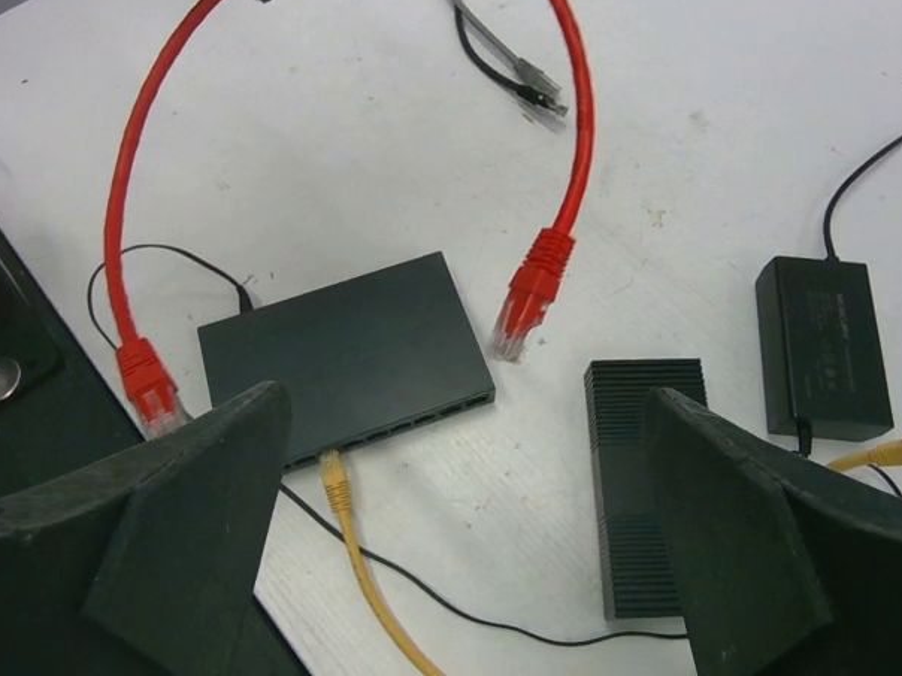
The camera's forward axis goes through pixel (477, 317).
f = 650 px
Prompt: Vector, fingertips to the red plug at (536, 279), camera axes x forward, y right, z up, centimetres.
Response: [4.1, 2.0, 2.9]

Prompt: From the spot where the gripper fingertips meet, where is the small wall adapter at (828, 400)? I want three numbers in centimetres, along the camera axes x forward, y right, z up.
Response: [21.0, 19.9, -2.9]

